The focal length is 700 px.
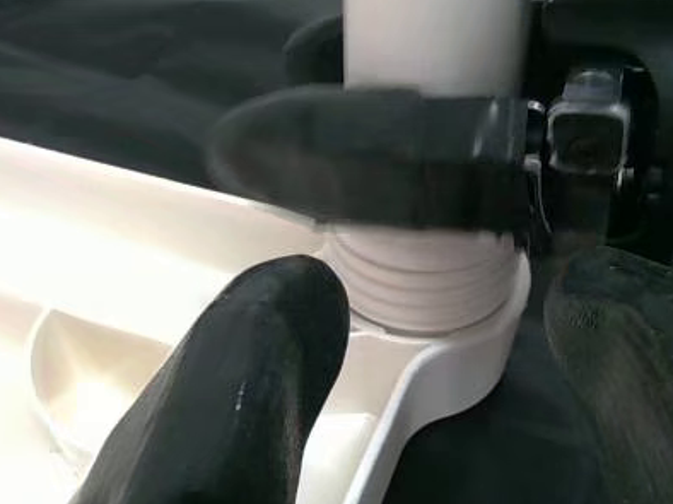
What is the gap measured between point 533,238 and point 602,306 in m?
0.030

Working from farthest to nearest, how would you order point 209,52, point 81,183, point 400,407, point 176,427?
point 209,52 → point 81,183 → point 400,407 → point 176,427

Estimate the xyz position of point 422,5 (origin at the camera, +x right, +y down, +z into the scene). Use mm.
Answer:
(14, -39, 110)

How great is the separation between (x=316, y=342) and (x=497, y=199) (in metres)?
0.036

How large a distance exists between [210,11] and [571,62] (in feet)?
0.760

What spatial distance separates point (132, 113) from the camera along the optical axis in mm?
252

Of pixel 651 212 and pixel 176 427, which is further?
pixel 651 212

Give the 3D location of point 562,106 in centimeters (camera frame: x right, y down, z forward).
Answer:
(3.3, -2.1, 9.8)

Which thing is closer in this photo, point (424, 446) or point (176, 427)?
point (176, 427)

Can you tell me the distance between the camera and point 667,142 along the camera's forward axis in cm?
10.2

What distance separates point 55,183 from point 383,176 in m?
0.125

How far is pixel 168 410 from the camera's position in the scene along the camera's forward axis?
65 millimetres

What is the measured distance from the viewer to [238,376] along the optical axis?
0.068 m

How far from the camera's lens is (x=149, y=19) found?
0.305 metres

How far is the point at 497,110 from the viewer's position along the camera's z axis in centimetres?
10.0

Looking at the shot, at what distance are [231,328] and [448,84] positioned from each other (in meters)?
0.061

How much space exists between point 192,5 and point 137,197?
6.19 inches

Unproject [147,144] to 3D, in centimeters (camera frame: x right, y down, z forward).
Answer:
(-6.2, -3.6, 23.5)

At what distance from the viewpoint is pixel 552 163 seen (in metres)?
0.101

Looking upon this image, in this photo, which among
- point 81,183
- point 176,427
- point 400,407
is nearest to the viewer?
point 176,427

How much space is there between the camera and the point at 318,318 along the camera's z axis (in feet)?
0.295

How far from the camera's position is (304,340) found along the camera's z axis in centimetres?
8.3

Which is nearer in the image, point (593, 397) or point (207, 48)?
point (593, 397)
